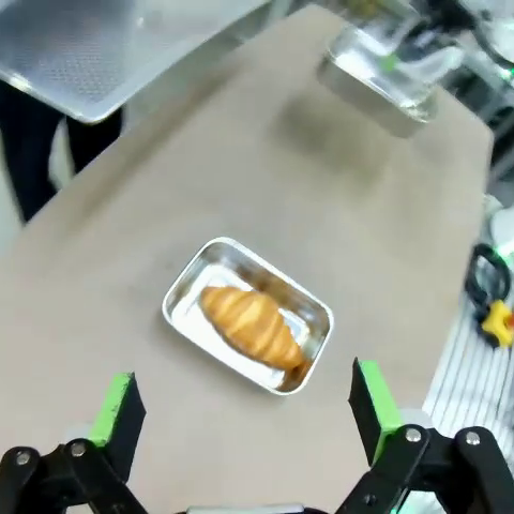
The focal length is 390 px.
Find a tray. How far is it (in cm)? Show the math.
Position in the image: (222, 262)
Edge pixels: (220, 361), (280, 272)
Apparent size = √((280 - 220)² + (361 - 272)²) = 107 px
True size ≈ 12.9 cm
Depth = focal length · true size / apparent size = 390 · 12.9 / 107 = 47.0 cm
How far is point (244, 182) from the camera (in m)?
0.58
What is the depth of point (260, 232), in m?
0.55
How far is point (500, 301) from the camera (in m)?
0.73
